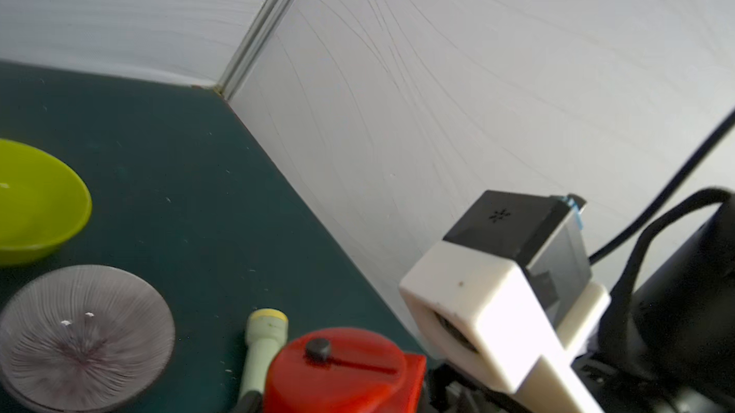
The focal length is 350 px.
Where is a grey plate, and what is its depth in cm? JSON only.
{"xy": [84, 339], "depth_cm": 29.3}
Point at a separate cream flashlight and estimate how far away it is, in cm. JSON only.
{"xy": [264, 345], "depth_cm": 38.9}
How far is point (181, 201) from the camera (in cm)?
47.9
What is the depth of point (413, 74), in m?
0.640
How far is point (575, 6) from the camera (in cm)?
52.4
